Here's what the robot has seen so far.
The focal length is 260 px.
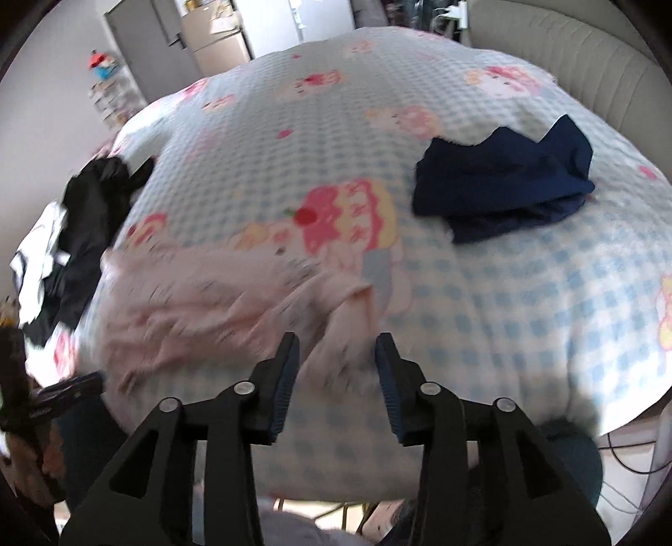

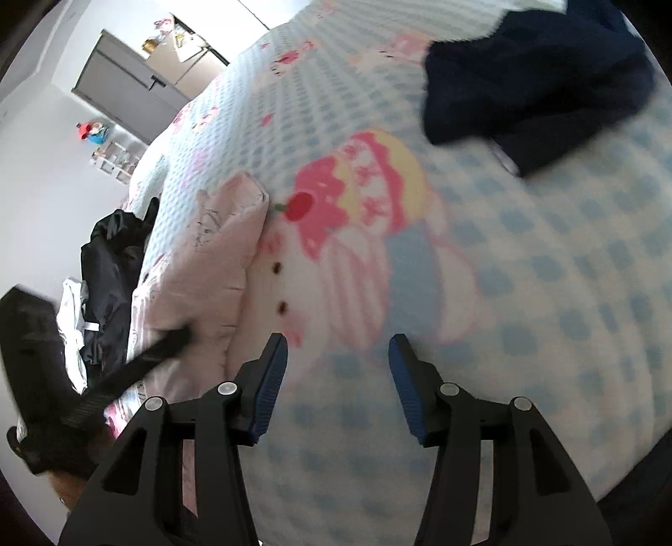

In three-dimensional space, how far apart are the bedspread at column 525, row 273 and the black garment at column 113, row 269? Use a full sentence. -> The distance from the bedspread at column 525, row 273 to the black garment at column 113, row 269 is 61.4 centimetres.
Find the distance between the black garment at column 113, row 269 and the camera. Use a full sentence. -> The camera sees the black garment at column 113, row 269 at a depth of 38.3 centimetres.
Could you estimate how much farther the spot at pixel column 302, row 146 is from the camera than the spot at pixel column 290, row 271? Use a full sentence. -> The range offset of the spot at pixel column 302, row 146 beyond the spot at pixel column 290, row 271 is 5.1 centimetres.
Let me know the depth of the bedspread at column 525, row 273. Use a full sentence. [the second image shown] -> Along the camera's viewing axis, the bedspread at column 525, row 273 is 9.7 centimetres out.
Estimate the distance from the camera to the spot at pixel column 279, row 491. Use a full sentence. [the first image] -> The depth of the spot at pixel column 279, row 491 is 15.0 centimetres.
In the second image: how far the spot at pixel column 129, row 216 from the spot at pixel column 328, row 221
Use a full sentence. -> Measured in 3D, the distance from the spot at pixel column 129, row 216 to the spot at pixel column 328, row 221 is 56.8 centimetres.
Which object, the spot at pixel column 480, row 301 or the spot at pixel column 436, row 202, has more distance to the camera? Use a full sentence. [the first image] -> Of the spot at pixel column 480, row 301 and the spot at pixel column 436, row 202, the one with the larger depth is the spot at pixel column 436, row 202.
